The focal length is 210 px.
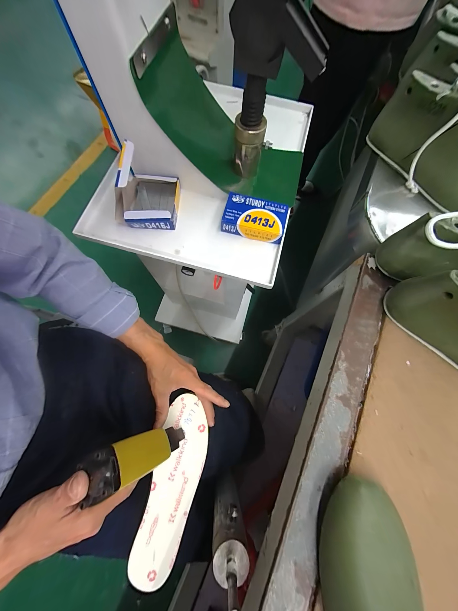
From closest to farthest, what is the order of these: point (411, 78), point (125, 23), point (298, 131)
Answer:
point (125, 23)
point (411, 78)
point (298, 131)

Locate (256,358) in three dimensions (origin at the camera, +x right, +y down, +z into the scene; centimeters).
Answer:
(12.6, 24.4, 94.2)

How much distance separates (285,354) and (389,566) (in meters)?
0.473

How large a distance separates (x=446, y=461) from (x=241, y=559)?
0.240 metres

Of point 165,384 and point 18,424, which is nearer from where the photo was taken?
point 18,424

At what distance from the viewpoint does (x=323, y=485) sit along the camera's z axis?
0.681ft

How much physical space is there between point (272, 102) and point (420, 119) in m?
0.374

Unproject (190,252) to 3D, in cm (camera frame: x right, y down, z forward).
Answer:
(-7.4, -10.2, 39.3)

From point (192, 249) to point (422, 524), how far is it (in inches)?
18.01

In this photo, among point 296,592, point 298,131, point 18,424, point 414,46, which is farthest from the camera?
point 298,131

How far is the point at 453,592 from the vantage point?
7.43 inches

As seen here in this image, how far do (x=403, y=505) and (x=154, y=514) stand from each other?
12.29 inches

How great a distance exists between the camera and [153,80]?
1.033 ft

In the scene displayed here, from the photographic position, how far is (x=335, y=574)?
6.72 inches

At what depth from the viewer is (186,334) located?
1.013 m

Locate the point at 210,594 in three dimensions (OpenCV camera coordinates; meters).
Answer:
(-0.044, 0.679, 0.483)

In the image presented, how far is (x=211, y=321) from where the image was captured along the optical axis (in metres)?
0.891

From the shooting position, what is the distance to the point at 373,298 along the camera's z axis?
27.2 cm

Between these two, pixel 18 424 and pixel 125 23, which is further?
pixel 125 23

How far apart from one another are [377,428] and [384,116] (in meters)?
0.456

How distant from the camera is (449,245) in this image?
212 mm

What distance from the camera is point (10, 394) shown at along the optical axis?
222 mm

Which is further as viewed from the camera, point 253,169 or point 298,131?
point 298,131
